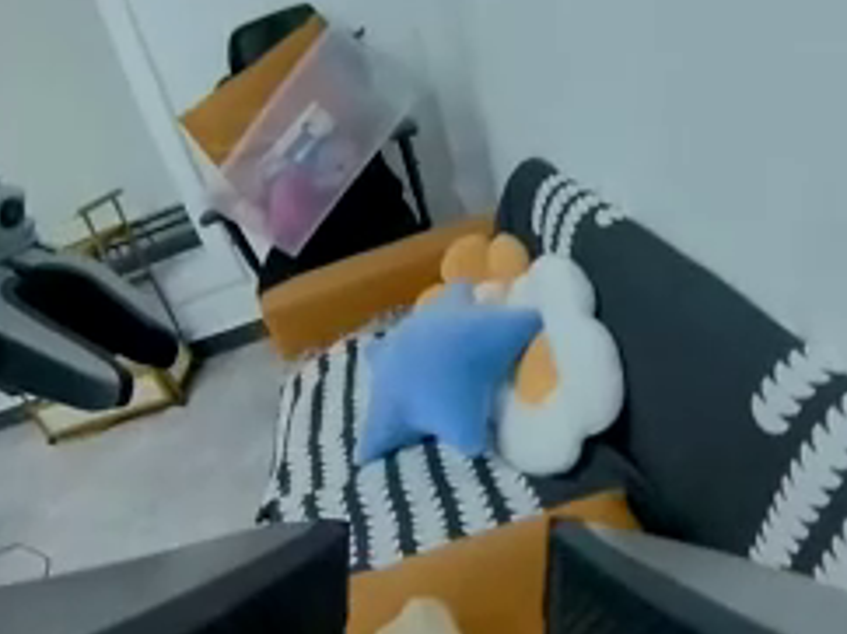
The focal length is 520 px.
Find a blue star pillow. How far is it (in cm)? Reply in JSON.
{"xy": [439, 373], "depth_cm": 76.5}
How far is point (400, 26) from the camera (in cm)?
163.1
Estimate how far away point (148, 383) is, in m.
1.807
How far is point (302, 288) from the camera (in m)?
1.110
